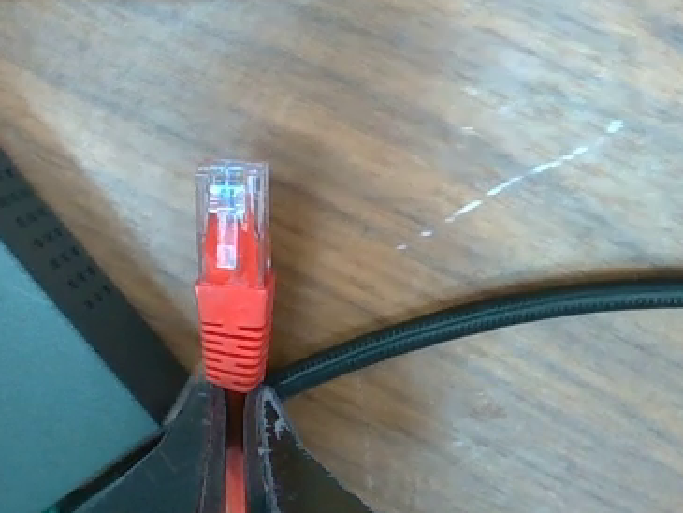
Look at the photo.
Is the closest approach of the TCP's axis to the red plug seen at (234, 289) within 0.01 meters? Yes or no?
No.
